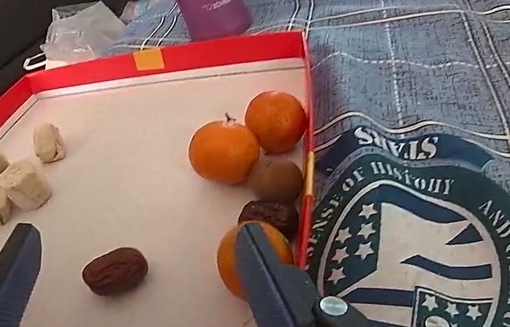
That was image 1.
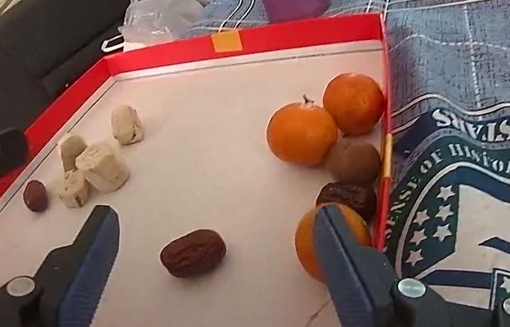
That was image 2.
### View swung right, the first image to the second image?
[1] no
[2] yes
1

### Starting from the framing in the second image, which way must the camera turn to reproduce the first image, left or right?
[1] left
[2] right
2

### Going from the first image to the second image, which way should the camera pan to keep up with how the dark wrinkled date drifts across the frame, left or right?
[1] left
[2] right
2

